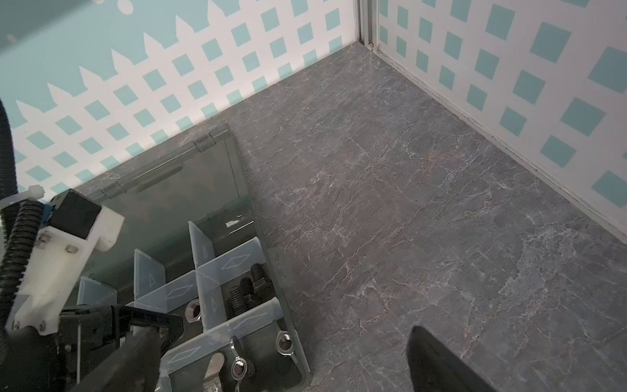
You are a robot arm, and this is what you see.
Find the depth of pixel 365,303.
That's 0.274 metres.
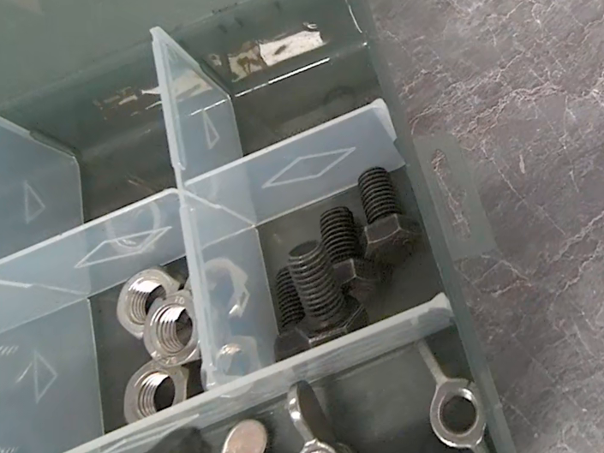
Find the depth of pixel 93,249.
That's 0.238 metres.
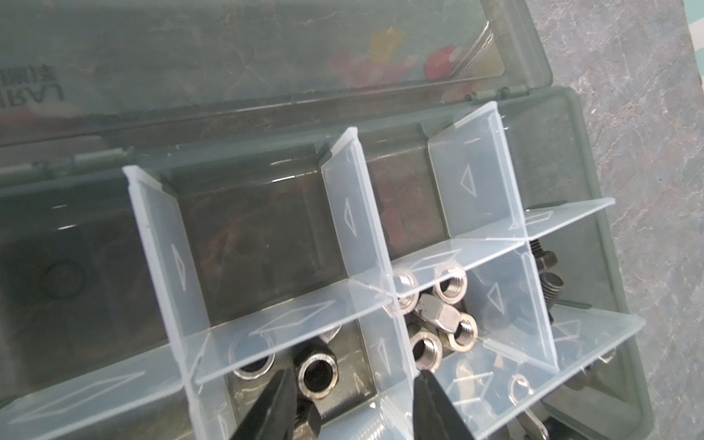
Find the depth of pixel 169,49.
That's 0.143 metres.
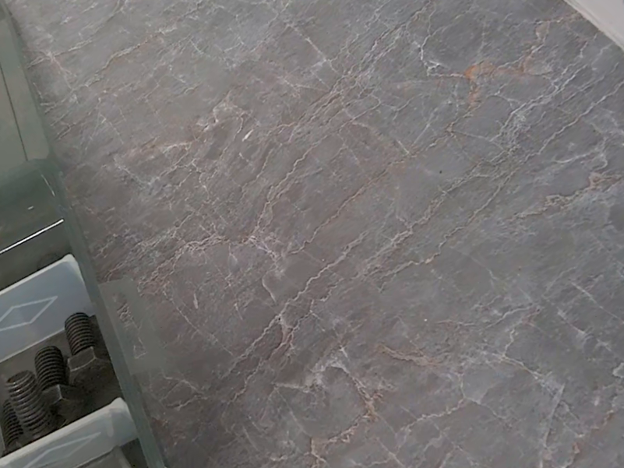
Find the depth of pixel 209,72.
That's 0.331 metres.
